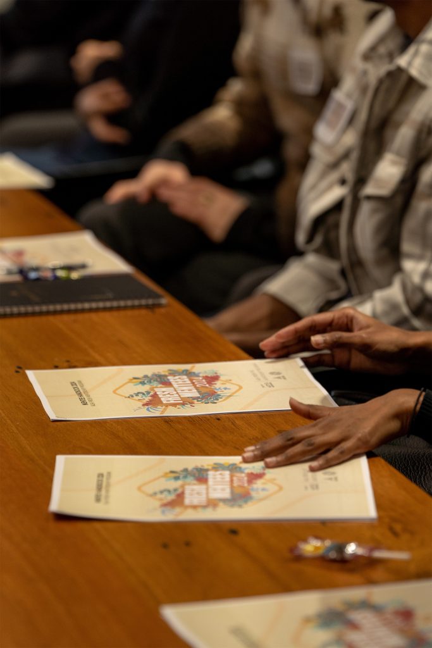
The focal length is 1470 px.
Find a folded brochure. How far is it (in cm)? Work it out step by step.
Pixel: (207, 488)
Opposite edges: (54, 486), (373, 496)
Span in pixels = sqrt((373 - 54)^2 + (496 - 486)^2) = 319 px
Actual span ≈ 28.1 cm
Depth = focal length * actual span / span in pixels = 1470 * 28.1 / 319 = 129.5 cm
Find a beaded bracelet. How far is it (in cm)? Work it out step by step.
Pixel: (415, 410)
Opposite edges: (407, 436), (423, 386)
Span in pixels = sqrt((423 - 407)^2 + (436 - 386)^2) = 52 px
Actual span ≈ 5.1 cm
Depth = focal length * actual span / span in pixels = 1470 * 5.1 / 52 = 144.2 cm
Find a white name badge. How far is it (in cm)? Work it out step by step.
Pixel: (334, 118)
Opposite edges: (322, 143), (345, 95)
Span in pixels = sqrt((345 - 322)^2 + (143 - 95)^2) = 53 px
Actual span ≈ 7.7 cm
Depth = focal length * actual span / span in pixels = 1470 * 7.7 / 53 = 213.6 cm
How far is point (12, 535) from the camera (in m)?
1.226
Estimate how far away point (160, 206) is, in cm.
256.2
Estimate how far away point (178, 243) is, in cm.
253.6
